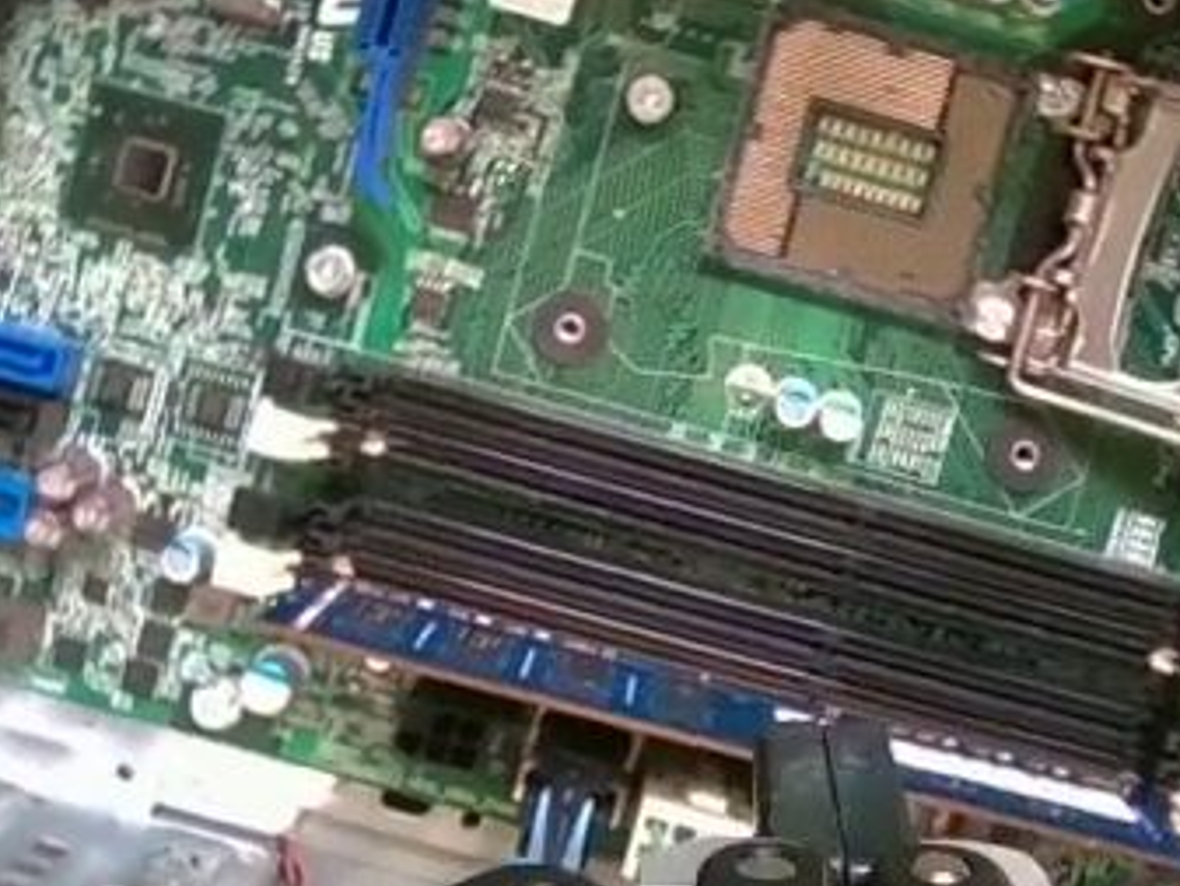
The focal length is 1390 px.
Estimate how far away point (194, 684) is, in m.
0.224
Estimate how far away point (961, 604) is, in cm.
22.0
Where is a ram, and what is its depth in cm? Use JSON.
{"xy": [554, 674], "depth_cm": 19.5}
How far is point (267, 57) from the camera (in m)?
0.218
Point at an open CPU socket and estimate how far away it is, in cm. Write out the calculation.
Position in the image: (866, 155)
Edge pixels: (830, 294), (903, 41)
Size in pixels = √((903 − 830)² + (294 − 41)²) = 263 px
Physical size ≈ 4.1 cm
Distance from the camera = focal length × physical size / size in pixels = 1390 × 4.1 / 263 = 21.7 cm
